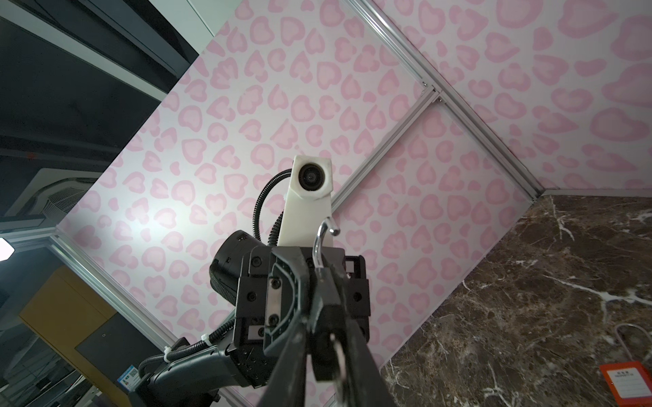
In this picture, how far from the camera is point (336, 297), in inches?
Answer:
About 3.5 inches
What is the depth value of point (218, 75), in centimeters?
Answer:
About 65.1 centimeters
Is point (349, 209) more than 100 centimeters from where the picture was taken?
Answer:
No
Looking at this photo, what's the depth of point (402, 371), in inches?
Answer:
About 22.3 inches
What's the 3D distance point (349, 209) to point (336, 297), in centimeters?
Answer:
About 59.4 centimeters
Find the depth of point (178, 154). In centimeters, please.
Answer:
About 66.4 centimeters
